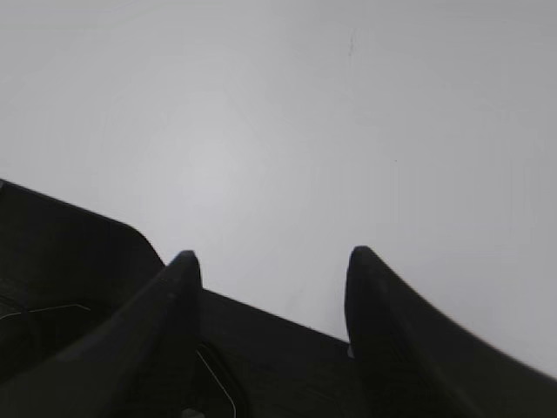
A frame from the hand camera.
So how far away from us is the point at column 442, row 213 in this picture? about 0.321 m
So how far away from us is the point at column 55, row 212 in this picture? about 1.054 m
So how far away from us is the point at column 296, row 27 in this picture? about 0.374 m
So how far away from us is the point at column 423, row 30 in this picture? about 0.373 m
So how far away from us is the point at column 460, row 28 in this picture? about 0.374 m
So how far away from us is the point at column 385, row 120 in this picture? about 0.345 m
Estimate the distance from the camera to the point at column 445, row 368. about 0.066 m
